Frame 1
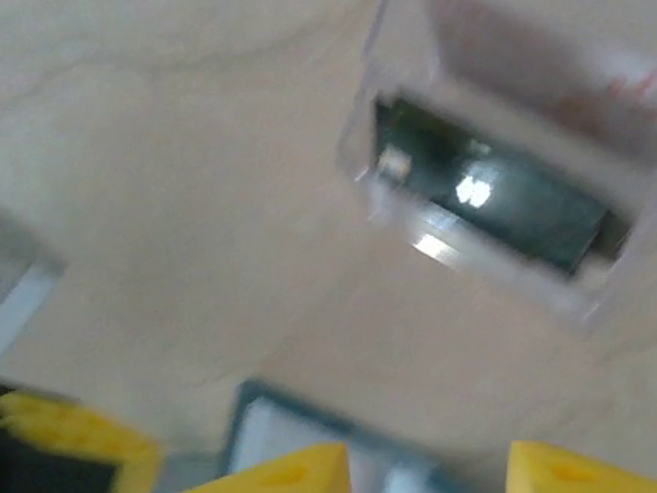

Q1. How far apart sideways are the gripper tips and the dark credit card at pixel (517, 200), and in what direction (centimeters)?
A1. Right: 2.9 cm.

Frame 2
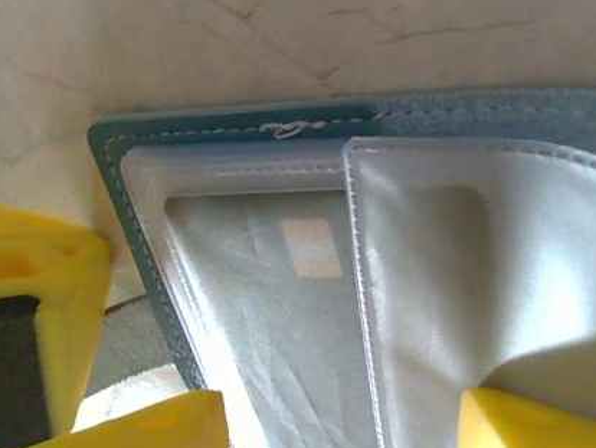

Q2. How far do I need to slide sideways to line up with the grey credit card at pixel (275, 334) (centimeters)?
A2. Left: 1.2 cm.

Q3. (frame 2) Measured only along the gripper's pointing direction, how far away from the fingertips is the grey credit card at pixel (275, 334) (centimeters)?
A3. About 1.8 cm.

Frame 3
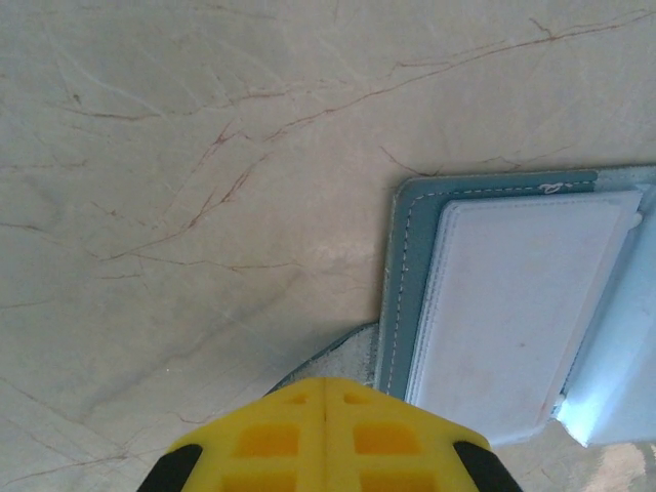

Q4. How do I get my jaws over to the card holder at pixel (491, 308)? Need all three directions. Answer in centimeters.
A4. Right: 4.5 cm, then up: 1.0 cm, then forward: 2.2 cm.

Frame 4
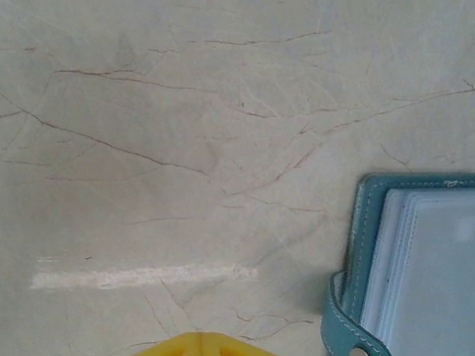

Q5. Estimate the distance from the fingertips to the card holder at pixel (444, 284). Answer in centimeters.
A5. About 12.8 cm.

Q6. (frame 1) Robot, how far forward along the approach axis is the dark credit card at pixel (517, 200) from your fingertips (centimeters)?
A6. About 11.0 cm.

